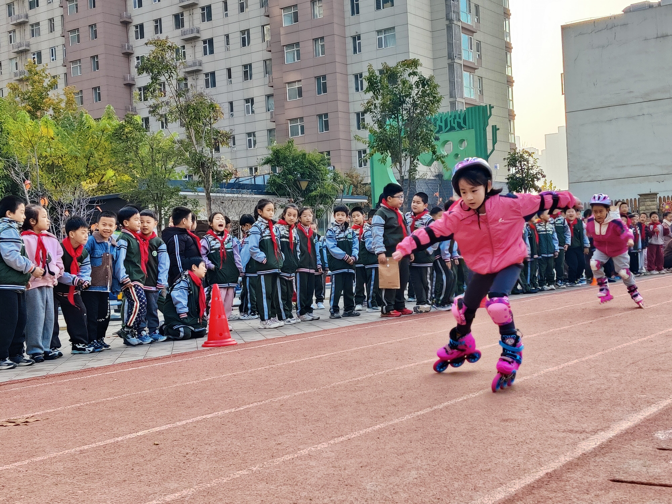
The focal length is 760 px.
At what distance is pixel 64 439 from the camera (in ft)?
17.8

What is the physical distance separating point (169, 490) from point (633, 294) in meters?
9.73

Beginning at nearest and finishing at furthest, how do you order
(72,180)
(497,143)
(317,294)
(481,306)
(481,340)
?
1. (481,340)
2. (481,306)
3. (317,294)
4. (72,180)
5. (497,143)

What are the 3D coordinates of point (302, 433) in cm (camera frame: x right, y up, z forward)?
(-22, -121, 504)

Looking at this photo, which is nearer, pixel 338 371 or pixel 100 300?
pixel 338 371

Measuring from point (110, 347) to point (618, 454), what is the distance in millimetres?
9102

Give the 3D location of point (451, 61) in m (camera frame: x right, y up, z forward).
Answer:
(8.83, 14.52, 57.69)

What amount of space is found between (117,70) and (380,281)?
6248 centimetres

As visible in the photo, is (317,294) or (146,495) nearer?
(146,495)

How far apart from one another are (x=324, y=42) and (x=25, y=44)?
34975 millimetres

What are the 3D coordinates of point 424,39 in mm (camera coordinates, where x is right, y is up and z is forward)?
(6643, 15991, 56781)

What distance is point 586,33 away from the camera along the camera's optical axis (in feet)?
168

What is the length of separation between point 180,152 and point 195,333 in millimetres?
23643

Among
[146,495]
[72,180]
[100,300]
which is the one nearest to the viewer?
[146,495]

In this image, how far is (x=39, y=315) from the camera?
33.2 feet

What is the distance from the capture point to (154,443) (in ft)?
16.6

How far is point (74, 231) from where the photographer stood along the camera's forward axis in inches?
426

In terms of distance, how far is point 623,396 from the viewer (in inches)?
215

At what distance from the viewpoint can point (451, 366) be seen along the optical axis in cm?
728

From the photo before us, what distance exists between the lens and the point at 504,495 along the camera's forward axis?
3.61 meters

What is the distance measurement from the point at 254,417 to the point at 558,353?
11.4 ft

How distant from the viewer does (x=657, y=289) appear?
623 inches

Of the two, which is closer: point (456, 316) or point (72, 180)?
point (456, 316)
